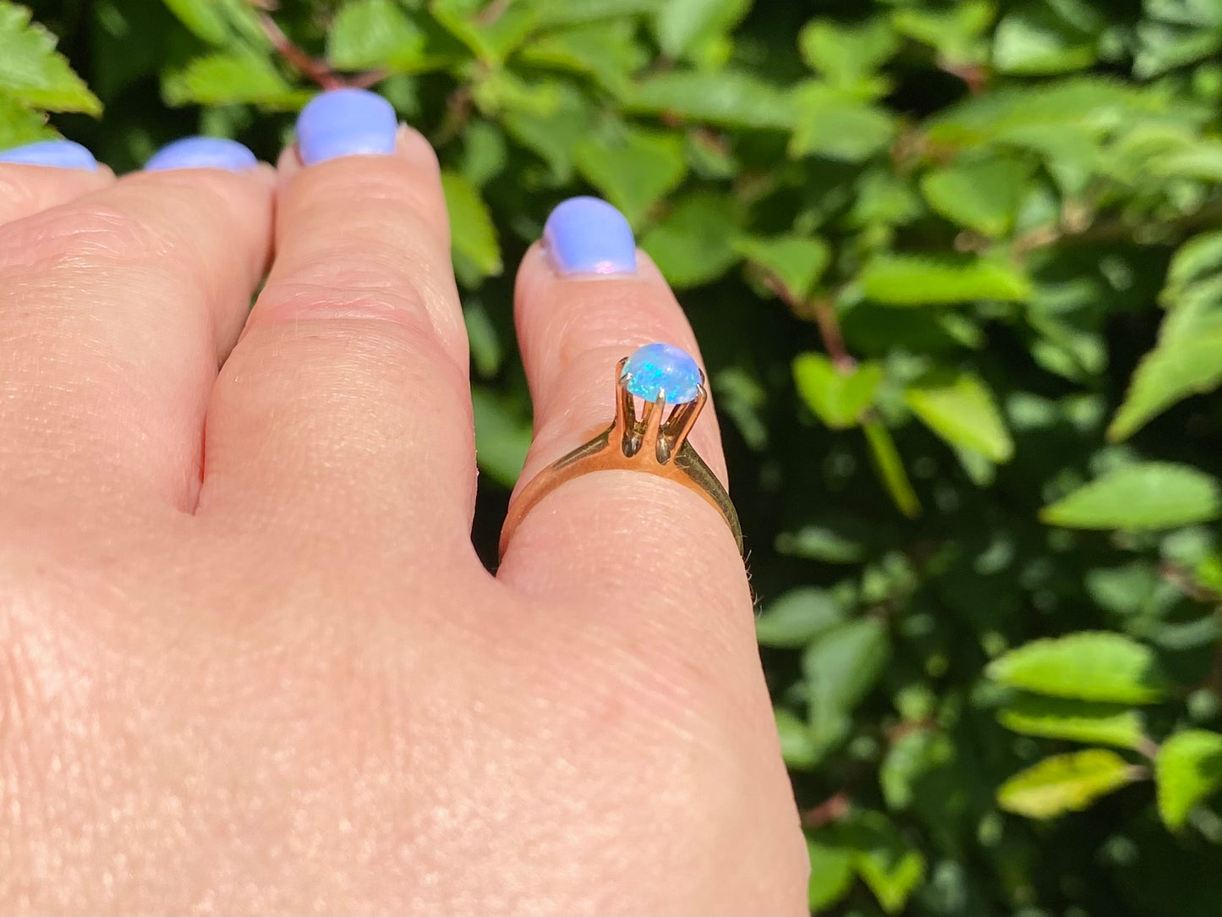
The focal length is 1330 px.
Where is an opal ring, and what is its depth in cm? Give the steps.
Pixel: (642, 436)
Edges: (502, 529), (705, 392)
Span in the image = √((705 - 502)² + (529 - 392)²) = 245 px
Physical span ≈ 1.9 cm
Distance from the camera = focal length · physical span / span in the image = 1330 · 1.9 / 245 = 10.3 cm
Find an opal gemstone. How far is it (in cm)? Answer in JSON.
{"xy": [661, 374], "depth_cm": 10.0}
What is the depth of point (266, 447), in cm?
9.5
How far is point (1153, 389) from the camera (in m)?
0.14
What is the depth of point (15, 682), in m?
0.08
